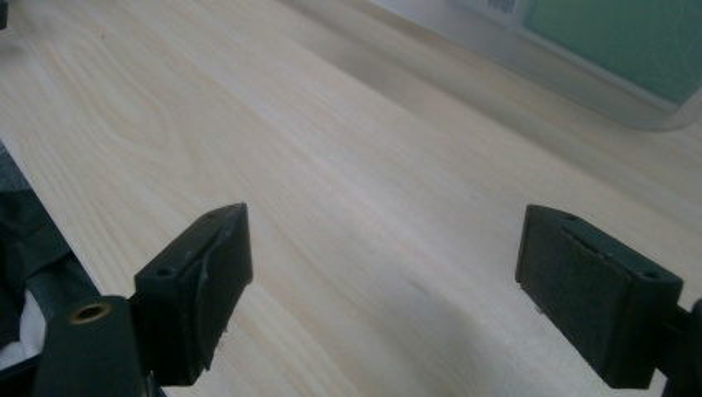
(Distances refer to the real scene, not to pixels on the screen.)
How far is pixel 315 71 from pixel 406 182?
8.9 centimetres

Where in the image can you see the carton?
(611, 42)

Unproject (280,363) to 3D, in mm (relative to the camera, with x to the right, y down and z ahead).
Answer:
(-27, 63, 139)

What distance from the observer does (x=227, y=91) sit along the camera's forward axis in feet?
0.680

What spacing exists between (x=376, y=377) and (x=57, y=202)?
0.181 m

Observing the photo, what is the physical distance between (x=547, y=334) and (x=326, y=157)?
121 millimetres

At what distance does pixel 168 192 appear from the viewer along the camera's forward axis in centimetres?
18.0

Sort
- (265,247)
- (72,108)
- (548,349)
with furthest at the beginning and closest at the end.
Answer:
(72,108) → (265,247) → (548,349)

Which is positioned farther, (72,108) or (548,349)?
(72,108)

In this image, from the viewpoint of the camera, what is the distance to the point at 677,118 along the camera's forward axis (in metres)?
0.168

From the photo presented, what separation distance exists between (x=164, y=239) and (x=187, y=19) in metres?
0.161

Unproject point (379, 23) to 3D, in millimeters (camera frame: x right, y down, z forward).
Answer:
(19, -107, 218)

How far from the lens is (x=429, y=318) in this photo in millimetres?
141

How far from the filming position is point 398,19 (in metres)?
0.219

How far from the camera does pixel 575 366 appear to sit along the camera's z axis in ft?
0.423

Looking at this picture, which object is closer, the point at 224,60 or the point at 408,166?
the point at 408,166

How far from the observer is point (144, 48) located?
0.233m

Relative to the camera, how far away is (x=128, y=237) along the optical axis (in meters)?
0.170
